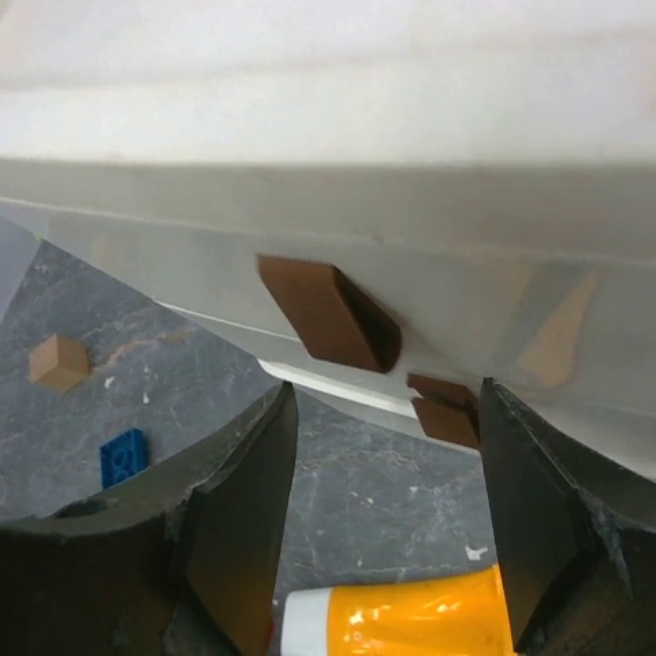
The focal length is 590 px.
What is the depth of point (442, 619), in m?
0.271
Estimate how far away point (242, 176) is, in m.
0.097
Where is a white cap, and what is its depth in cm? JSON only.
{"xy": [305, 607], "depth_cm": 29.6}
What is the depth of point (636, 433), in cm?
15.2
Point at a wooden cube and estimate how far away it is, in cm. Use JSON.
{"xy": [60, 368], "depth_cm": 44.7}
